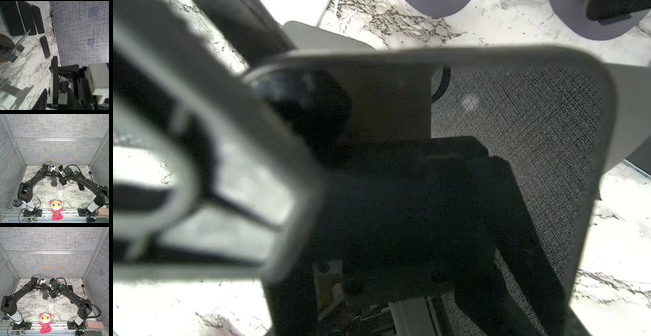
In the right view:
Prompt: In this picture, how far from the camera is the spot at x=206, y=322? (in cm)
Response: 33.0 cm

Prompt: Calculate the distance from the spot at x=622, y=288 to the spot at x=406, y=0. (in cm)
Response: 29.9 cm

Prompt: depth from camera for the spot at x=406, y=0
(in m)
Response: 0.285 m

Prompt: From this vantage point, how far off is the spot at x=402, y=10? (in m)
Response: 0.287 m

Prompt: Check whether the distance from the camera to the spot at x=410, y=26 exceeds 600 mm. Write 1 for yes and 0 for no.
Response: 0

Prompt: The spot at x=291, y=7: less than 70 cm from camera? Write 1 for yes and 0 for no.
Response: 1

